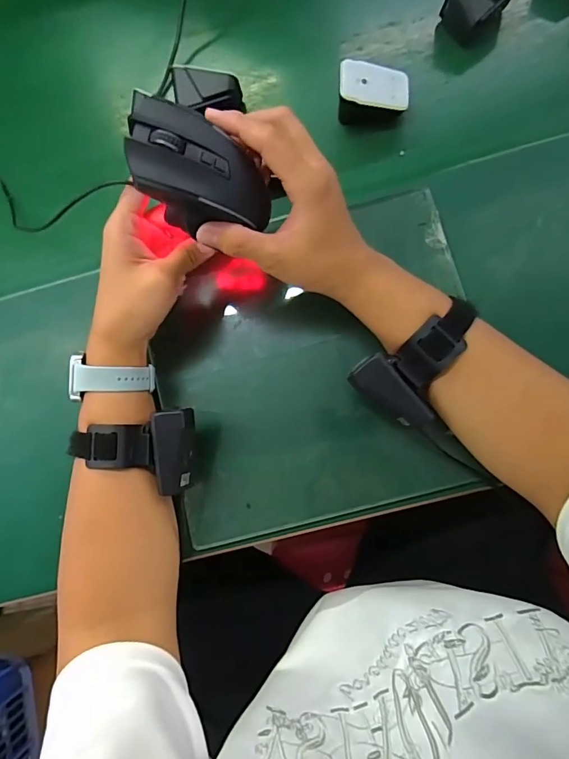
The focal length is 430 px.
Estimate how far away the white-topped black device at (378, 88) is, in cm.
43.0
